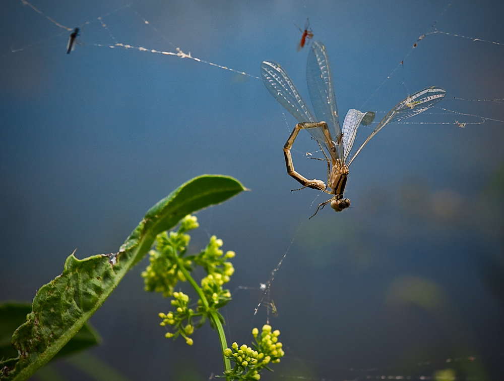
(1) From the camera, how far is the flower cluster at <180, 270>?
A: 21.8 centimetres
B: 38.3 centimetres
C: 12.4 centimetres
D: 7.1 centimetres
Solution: D: 7.1 centimetres
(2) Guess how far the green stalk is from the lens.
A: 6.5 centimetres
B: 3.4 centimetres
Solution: A: 6.5 centimetres
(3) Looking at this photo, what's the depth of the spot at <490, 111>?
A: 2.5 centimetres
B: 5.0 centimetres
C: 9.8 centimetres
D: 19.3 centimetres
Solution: C: 9.8 centimetres
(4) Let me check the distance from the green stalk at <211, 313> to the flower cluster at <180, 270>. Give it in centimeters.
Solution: 1.0 centimetres
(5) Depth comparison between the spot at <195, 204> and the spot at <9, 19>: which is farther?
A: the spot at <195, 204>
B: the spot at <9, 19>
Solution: B: the spot at <9, 19>
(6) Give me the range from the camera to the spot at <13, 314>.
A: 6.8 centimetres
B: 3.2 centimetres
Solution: A: 6.8 centimetres
